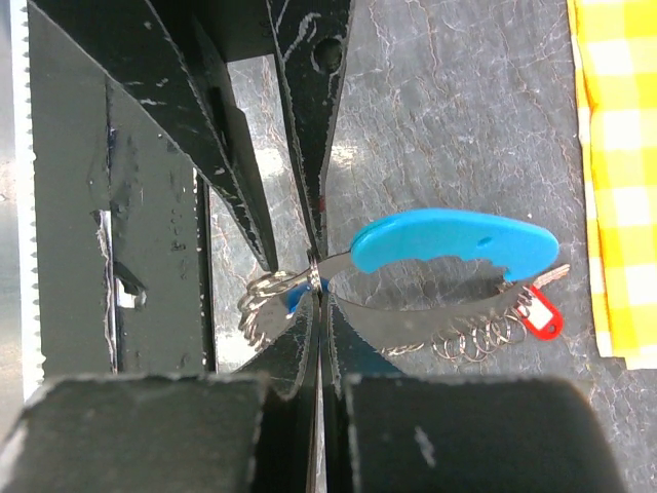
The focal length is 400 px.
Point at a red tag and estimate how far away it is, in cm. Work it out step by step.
Location: (541, 318)
Opposite edges: (527, 328), (551, 304)
Size in the image = √((551 - 527)² + (328 - 304)²) = 34 px
True size ≈ 2.2 cm
Distance = focal length · true size / size in the image = 400 · 2.2 / 34 = 25.9 cm
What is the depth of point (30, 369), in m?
0.274
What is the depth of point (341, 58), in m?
0.095
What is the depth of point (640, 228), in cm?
25.8
